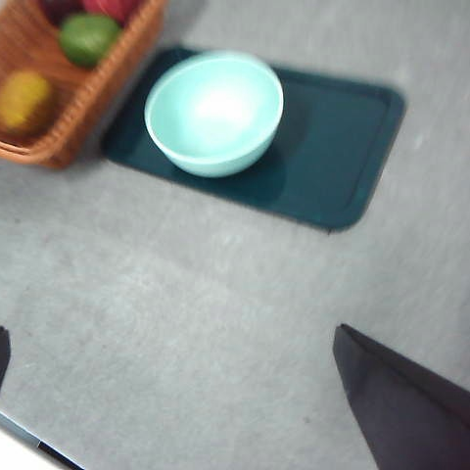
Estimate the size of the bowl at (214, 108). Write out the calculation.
True span ≈ 12.2 cm
Opposite edges: (169, 158), (264, 63)
Apparent span = √((264 - 169)² + (158 - 63)²) = 134 px
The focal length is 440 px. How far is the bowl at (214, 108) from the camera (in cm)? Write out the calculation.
Distance = focal length × true span / apparent span = 440 × 12.2 / 134 = 40.1 cm
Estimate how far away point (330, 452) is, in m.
0.304
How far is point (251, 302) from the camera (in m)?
0.361
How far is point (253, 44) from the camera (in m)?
0.486
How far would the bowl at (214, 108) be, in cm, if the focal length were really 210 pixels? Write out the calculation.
Distance = focal length × true span / apparent span = 210 × 12.2 / 134 = 19.1 cm
